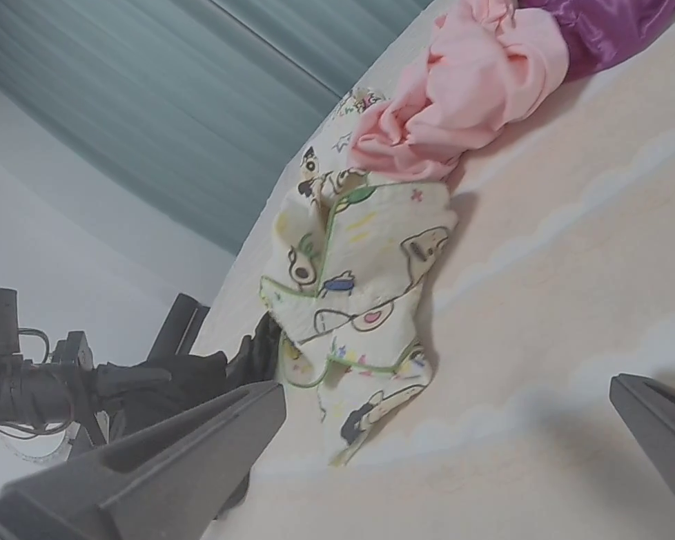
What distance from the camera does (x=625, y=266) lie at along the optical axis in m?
0.104

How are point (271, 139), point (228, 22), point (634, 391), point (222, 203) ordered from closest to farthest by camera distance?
point (634, 391) < point (228, 22) < point (271, 139) < point (222, 203)

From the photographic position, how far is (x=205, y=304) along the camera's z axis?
8.614 ft

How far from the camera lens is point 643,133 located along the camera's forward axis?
112 mm

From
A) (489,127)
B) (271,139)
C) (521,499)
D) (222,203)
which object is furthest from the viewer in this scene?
(222,203)

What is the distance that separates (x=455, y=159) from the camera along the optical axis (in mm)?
231

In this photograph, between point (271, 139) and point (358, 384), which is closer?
point (358, 384)

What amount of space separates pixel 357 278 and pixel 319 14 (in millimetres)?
1609

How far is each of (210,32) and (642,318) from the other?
6.575ft

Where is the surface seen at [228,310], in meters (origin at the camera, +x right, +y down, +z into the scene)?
(-0.255, 0.097, 0.865)

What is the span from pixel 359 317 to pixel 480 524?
0.128 meters

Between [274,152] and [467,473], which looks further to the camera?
[274,152]

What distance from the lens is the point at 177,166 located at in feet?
7.572

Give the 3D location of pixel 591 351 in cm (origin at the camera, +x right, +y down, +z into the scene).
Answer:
(8.6, 3.2, 10.5)

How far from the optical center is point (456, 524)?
0.403 ft

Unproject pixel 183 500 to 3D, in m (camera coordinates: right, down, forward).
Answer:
(-0.031, 0.044, 0.065)

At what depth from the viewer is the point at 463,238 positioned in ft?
0.678

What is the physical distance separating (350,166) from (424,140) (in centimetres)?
5.2

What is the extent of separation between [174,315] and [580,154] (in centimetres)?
269.3

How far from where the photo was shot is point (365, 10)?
4.278 ft

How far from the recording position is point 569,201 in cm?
14.1

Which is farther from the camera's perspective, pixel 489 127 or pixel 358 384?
pixel 358 384

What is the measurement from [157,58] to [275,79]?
2.330 ft
